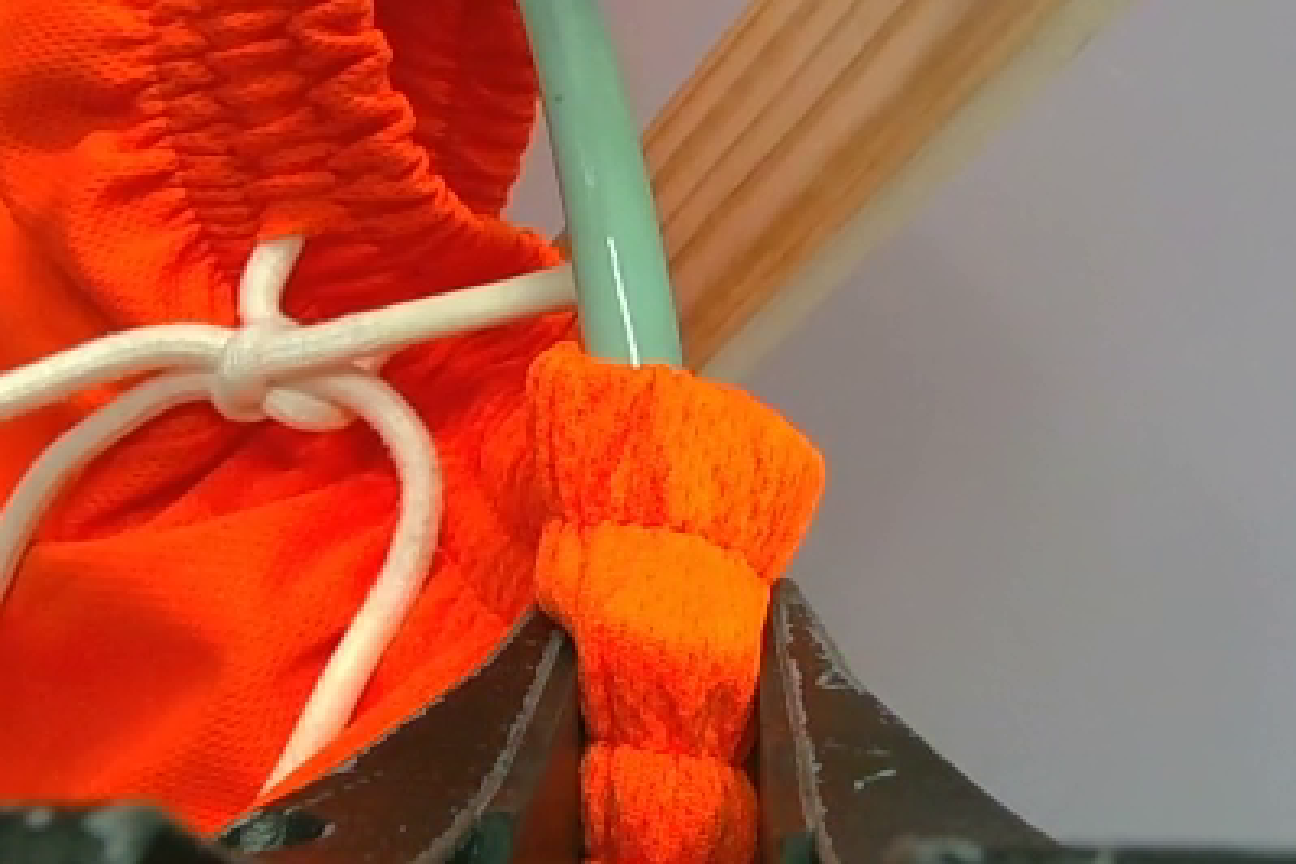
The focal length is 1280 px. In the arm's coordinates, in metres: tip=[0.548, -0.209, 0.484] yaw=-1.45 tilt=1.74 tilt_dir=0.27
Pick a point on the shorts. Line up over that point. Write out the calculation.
Shorts: pixel (667, 540)
Spot straight below the gripper: (692, 600)
Offset right in the image ≈ -0.014 m
Offset up in the image ≈ -0.011 m (measured parallel to the ground, though from here the point appears above the landing spot)
Image right, in the arm's axes = (cos(yaw), sin(yaw)) = (cos(-1.45), sin(-1.45)) = (0.121, -0.993)
Image up, in the arm's axes = (-sin(yaw), cos(yaw)) = (0.993, 0.121)
Move = offset right × image right + offset up × image up = -0.014 × (0.121, -0.993) + (-0.011) × (0.993, 0.121) = (-0.013, 0.013) m
Goal = tip + move = (0.548, -0.209) + (-0.013, 0.013) = (0.535, -0.196) m
Distance to move = √((-0.013)² + 0.013²) = 0.018 m
Lined up before the move (within 0.02 m)? 0.018 < 0.02, so yes
